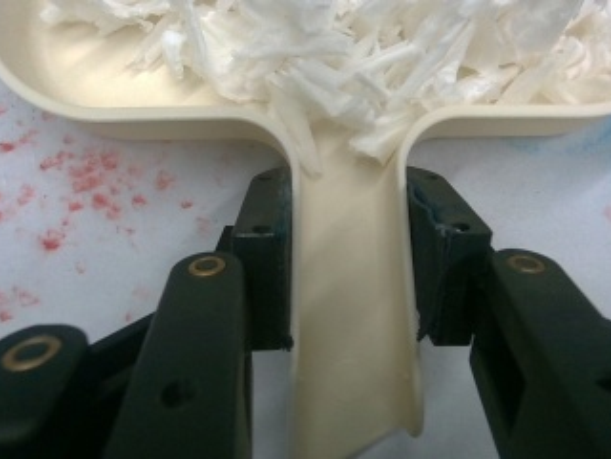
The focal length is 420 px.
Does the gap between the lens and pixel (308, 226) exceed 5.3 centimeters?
yes
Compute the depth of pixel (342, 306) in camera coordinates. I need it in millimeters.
I'd estimate 94 millimeters.
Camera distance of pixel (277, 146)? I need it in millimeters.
Roughly 94 millimeters from the viewpoint.
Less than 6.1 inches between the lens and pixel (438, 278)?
yes
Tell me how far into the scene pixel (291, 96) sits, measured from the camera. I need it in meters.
Pixel (291, 96) sits about 0.10 meters away.
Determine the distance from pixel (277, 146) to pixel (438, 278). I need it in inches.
My estimate is 2 inches.
